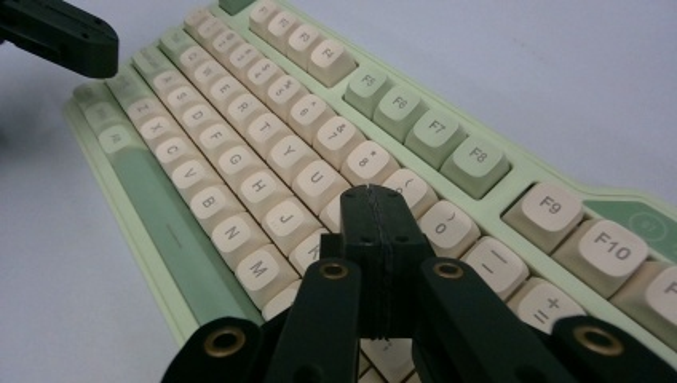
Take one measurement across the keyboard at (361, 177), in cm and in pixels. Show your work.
True size: about 22.9 cm
Edge pixels: (90, 164), (624, 191)
Size in the image = sqrt((624 - 90)^2 + (191 - 164)^2) = 535 px
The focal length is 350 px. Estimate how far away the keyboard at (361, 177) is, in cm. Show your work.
Depth = focal length * true size / size in the image = 350 * 22.9 / 535 = 15.0 cm
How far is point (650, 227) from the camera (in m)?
0.108
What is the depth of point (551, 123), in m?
0.170
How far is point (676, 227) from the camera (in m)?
0.107
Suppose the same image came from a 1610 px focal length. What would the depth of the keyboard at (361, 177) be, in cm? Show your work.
Depth = focal length * true size / size in the image = 1610 * 22.9 / 535 = 68.9 cm
